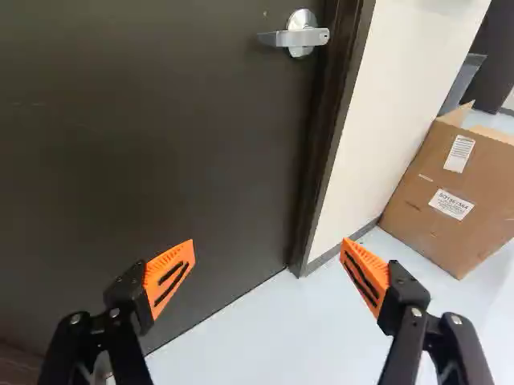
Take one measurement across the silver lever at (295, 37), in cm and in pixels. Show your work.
True size: about 7.4 cm
Endpoints: (287, 23), (306, 55)
Apparent size = sqrt((306 - 287)^2 + (55 - 23)^2) = 37 px
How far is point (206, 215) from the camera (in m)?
0.550
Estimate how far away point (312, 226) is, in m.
0.762
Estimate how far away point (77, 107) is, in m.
0.286
